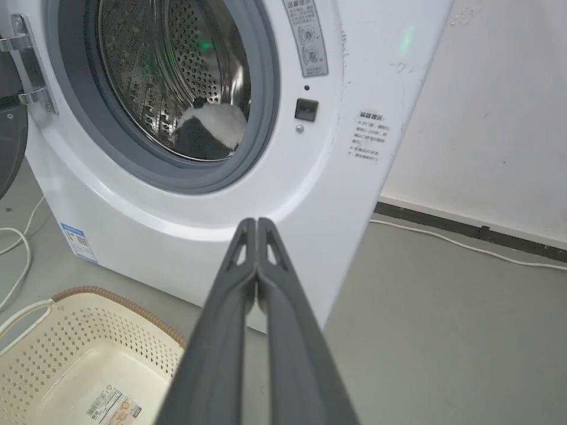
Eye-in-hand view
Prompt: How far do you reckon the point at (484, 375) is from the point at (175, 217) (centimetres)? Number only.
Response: 68.3

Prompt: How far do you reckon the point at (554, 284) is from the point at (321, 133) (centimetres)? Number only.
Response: 87.6

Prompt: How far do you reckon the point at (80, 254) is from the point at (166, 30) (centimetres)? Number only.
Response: 54.1

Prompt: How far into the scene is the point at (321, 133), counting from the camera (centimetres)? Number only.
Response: 32.2

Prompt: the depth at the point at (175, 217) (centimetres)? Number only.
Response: 47.8

